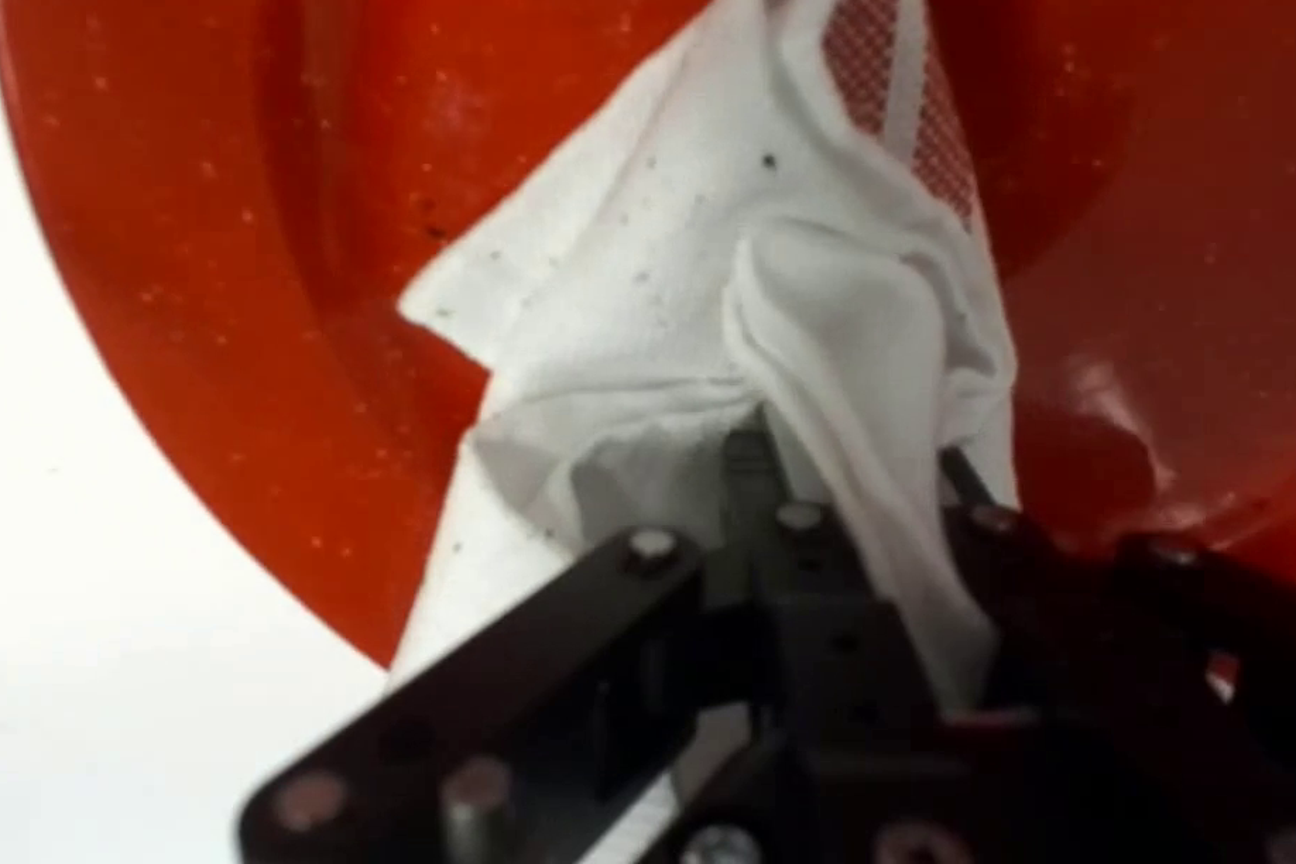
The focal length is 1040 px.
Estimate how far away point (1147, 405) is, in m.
0.18
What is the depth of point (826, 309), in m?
0.14
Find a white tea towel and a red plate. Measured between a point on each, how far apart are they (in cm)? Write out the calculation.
White tea towel: pixel (730, 261), depth ≈ 14.4 cm
Red plate: pixel (316, 33), depth ≈ 15.6 cm
Gap across the image ≈ 7.1 cm
Depth gap = 15.6 - 14.4 = 1.2 cm
Distance = √(gap across the image² + depth gap²) = √(7.1² + 1.2²) = 7.2 cm
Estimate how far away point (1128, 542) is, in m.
0.13
